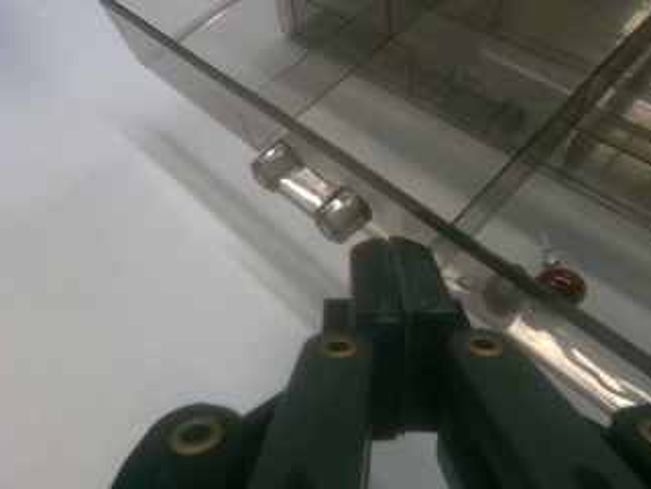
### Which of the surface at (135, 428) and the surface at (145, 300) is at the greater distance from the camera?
the surface at (145, 300)

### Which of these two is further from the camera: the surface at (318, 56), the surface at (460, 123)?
the surface at (318, 56)

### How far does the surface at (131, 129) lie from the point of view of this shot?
around 21 centimeters

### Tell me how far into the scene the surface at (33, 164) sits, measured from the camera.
around 20 centimeters

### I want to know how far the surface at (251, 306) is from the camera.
around 15 centimeters

